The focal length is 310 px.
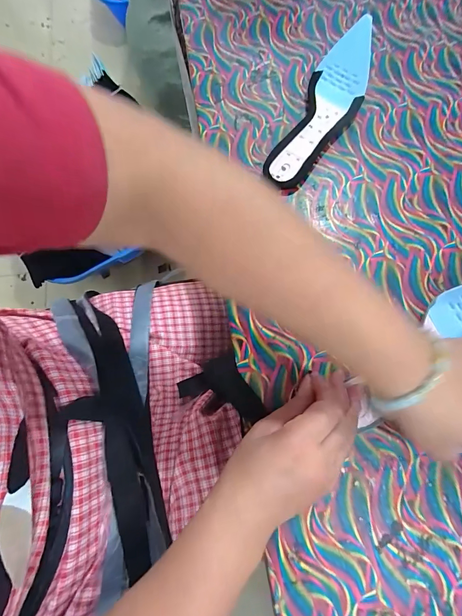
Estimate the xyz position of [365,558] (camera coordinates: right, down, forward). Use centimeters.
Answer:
(11.5, 21.3, 26.5)

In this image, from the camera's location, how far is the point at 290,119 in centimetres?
40.0

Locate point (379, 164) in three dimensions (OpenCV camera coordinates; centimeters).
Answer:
(18.1, -17.5, 37.8)

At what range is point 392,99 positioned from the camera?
40.7 cm

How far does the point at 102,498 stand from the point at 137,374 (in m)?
0.132

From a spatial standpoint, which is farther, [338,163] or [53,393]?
[338,163]

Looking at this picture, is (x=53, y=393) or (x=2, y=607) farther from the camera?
(x=53, y=393)

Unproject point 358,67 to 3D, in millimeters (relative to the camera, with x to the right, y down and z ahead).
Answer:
(158, -297, 385)

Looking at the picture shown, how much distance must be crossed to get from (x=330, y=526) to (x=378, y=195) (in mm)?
348

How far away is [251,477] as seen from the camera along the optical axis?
231 millimetres

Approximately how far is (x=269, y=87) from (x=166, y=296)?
31.7 cm

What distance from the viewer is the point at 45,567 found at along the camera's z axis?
264 mm

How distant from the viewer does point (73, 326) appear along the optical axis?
0.386m

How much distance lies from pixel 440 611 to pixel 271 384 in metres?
0.224

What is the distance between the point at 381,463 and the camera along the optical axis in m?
0.284

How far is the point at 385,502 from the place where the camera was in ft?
0.902

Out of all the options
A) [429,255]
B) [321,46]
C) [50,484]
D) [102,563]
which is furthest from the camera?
[321,46]

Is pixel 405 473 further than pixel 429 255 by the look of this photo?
No

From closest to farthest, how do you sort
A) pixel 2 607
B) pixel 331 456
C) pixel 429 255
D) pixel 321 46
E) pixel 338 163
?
pixel 2 607 → pixel 331 456 → pixel 429 255 → pixel 338 163 → pixel 321 46

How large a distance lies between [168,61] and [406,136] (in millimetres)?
1052

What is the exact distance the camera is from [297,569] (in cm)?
26.2

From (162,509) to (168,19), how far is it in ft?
4.384

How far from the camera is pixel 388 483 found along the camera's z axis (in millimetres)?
279
